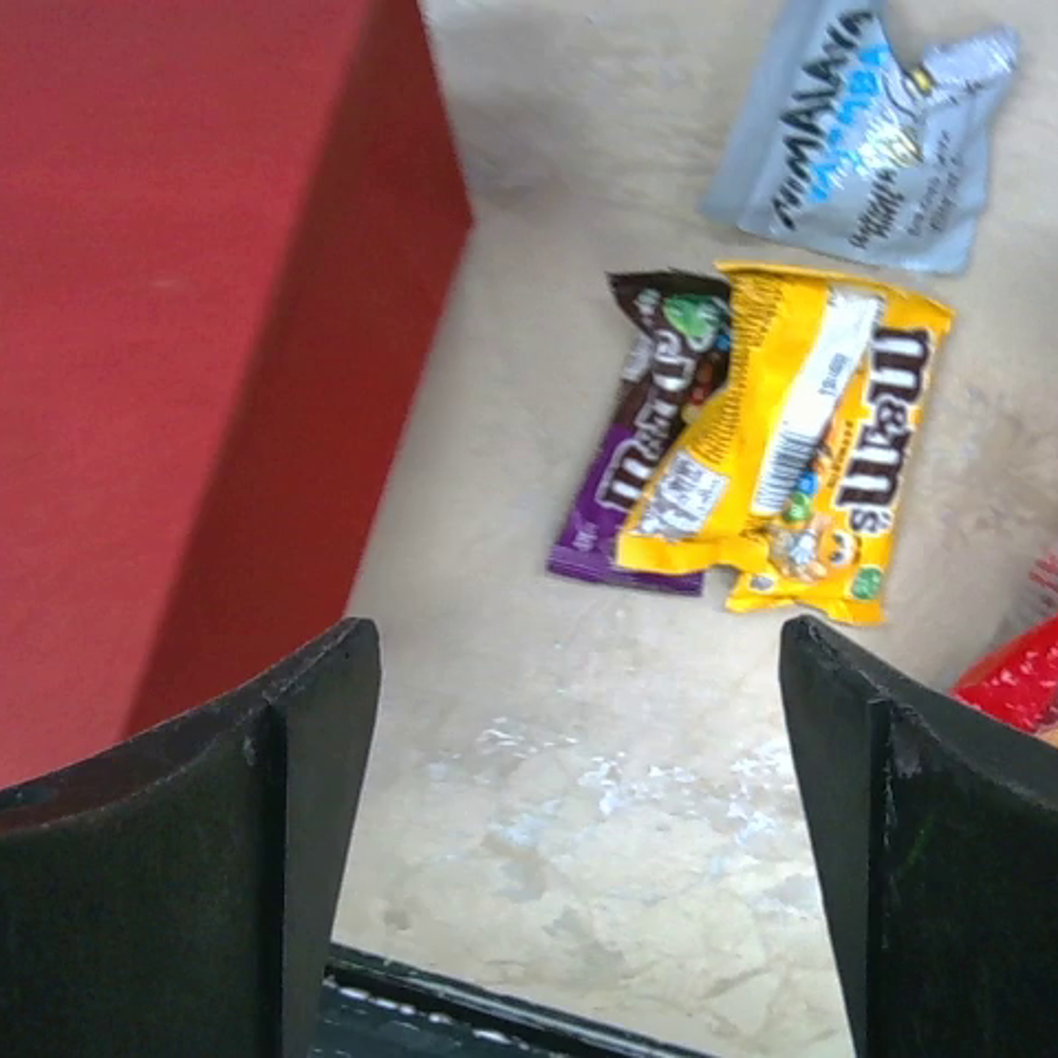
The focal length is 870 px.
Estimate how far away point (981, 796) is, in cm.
7.4
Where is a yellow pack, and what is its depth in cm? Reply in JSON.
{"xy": [805, 441], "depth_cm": 30.3}
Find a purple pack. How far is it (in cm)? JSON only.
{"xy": [627, 433], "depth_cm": 32.9}
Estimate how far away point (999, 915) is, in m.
0.072
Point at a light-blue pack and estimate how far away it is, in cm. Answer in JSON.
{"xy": [858, 137], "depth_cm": 30.3}
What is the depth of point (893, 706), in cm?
10.0
